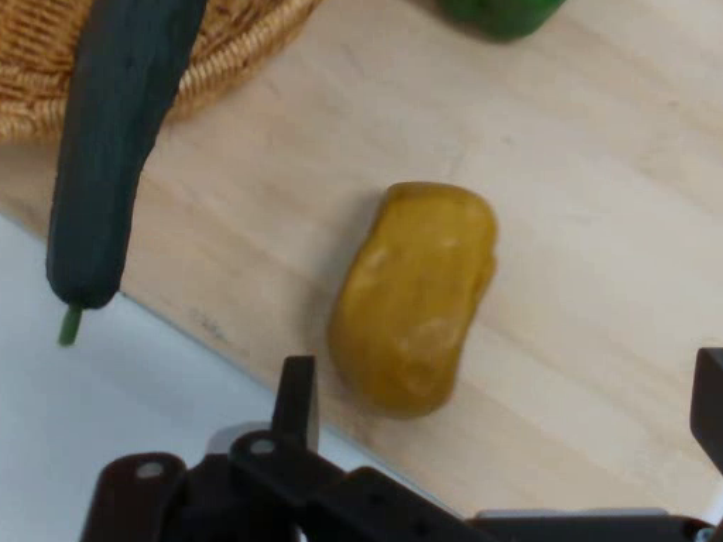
the spot at x=285, y=298 distance from the yellow pepper at x=414, y=294: 7 cm
distance between the spot at x=493, y=397 and the spot at x=84, y=273: 19 cm
d(the spot at x=582, y=78, the spot at x=144, y=522): 33 cm
